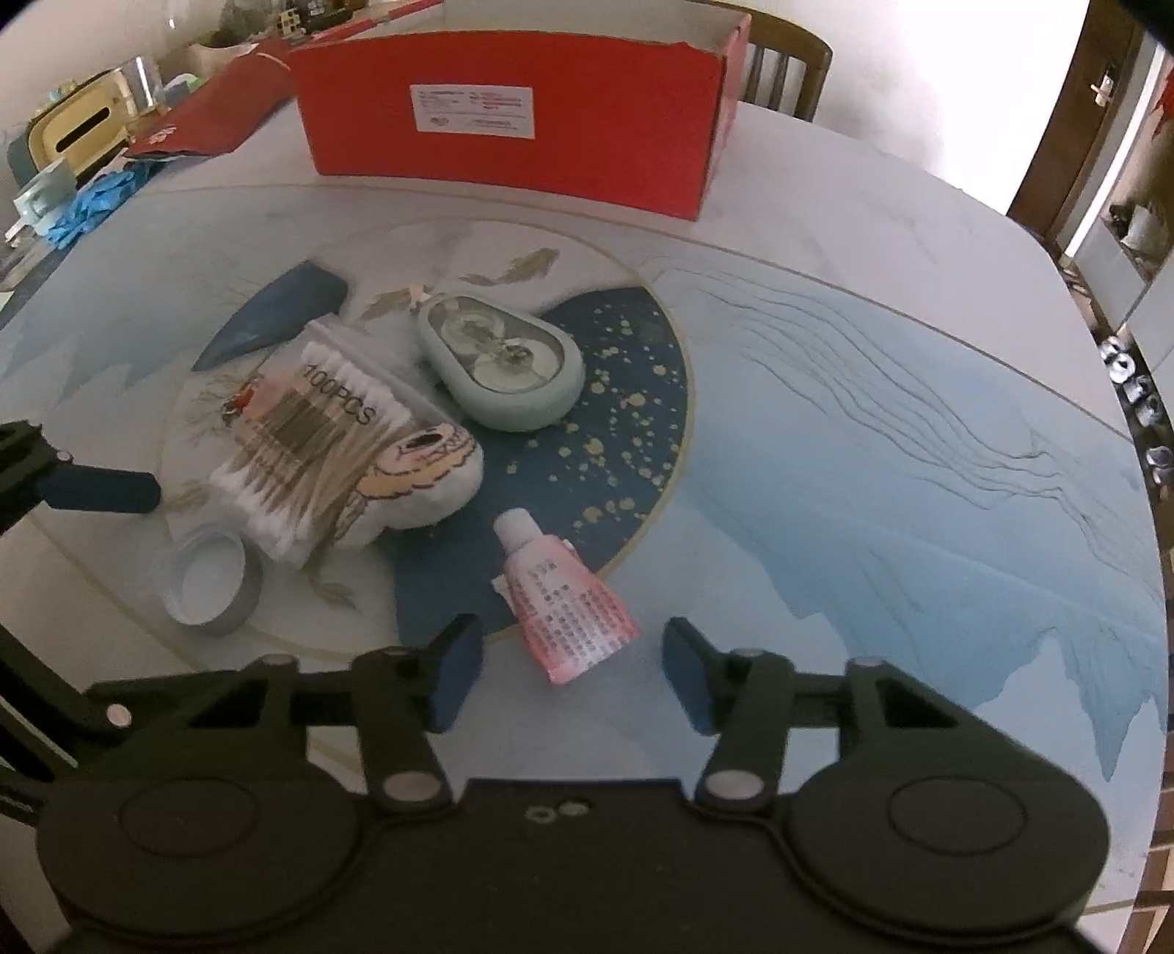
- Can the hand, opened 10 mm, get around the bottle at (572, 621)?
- No
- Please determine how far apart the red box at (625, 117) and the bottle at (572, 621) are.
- Around 255 mm.
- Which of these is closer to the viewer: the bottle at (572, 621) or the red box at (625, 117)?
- The bottle is nearer the lens.
